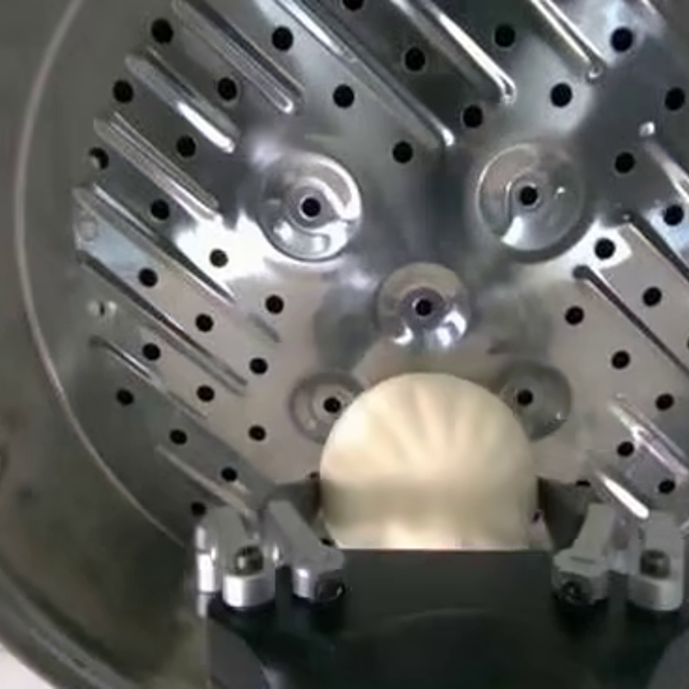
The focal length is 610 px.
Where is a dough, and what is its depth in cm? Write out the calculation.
Pixel: (425, 459)
Endpoints: (322, 462), (532, 462)
Size in the image = 532 - 322 = 210 px
True size ~ 7.9 cm
Depth = focal length * true size / size in the image = 610 * 7.9 / 210 = 22.9 cm
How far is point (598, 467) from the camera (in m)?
0.236
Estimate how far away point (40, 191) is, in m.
0.201
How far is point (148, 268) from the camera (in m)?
0.214
